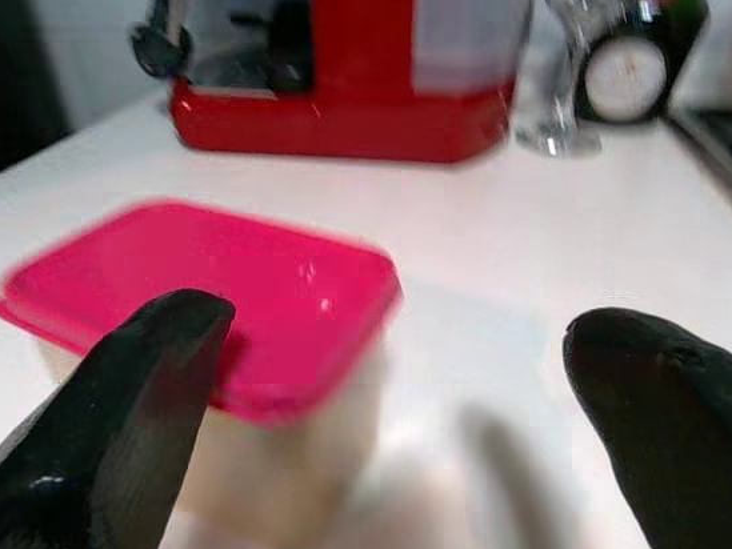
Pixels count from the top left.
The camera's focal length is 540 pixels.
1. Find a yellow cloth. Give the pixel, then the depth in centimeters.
not in view
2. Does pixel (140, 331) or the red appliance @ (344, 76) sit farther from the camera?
the red appliance @ (344, 76)
